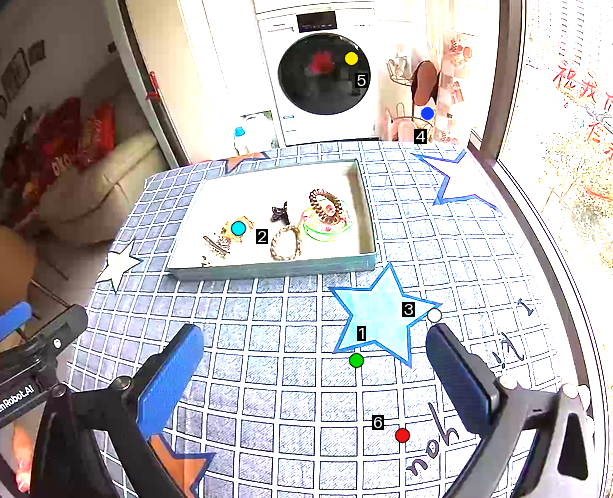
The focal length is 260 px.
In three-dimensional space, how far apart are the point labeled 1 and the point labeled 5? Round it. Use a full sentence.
The distance of the point labeled 1 from the point labeled 5 is about 139 centimetres.
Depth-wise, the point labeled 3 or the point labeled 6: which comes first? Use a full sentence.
Between the point labeled 3 and the point labeled 6, the lens is nearest to the point labeled 6.
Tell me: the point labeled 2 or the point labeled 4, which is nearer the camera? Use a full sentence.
For the point labeled 2 versus the point labeled 4, closer to the camera is the point labeled 2.
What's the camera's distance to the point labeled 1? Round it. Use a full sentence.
Looking through the camera, the point labeled 1 is about 27 centimetres away.
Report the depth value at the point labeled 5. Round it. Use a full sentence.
The distance between the lens and the point labeled 5 is 109 centimetres.
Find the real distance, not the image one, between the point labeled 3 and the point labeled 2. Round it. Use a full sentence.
A straight line from the point labeled 3 to the point labeled 2 would be 31 centimetres long.
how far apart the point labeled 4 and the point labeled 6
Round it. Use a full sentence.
The point labeled 4 and the point labeled 6 are 160 centimetres apart.
